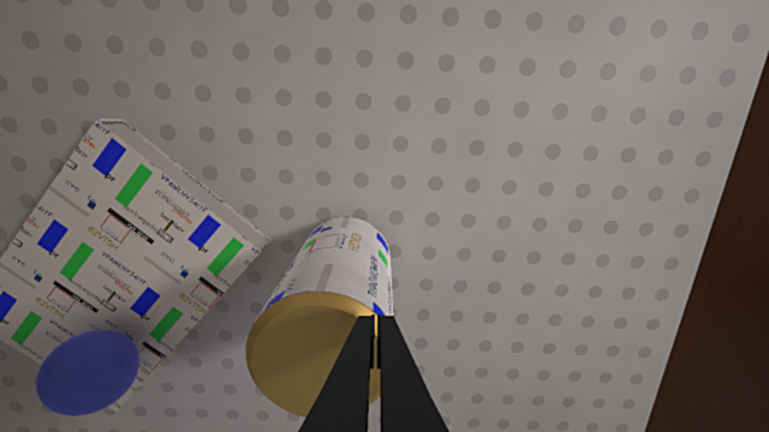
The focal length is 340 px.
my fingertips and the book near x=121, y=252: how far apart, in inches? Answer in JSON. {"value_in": 8.3}
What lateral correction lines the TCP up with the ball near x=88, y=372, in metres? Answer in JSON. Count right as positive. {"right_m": -0.180}
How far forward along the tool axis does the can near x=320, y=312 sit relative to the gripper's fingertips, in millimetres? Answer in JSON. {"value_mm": 11}
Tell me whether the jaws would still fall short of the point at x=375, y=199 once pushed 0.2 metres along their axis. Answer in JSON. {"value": false}
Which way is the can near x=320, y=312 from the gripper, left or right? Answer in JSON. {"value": "left"}
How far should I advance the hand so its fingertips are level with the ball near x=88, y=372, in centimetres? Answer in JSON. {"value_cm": 6.9}
